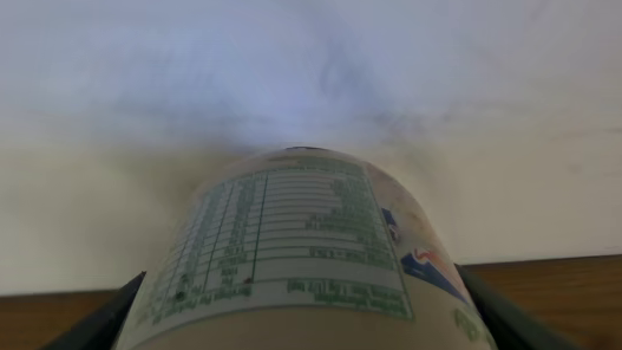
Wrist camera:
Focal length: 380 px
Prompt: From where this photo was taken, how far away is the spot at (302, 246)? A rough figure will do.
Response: 0.06 m.

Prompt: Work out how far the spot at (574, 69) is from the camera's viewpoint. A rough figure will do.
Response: 0.19 m.

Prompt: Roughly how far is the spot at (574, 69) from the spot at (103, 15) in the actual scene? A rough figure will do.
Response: 0.21 m.

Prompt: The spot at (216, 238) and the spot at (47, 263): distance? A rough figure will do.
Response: 0.20 m.

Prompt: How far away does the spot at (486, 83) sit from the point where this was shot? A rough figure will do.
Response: 0.19 m.

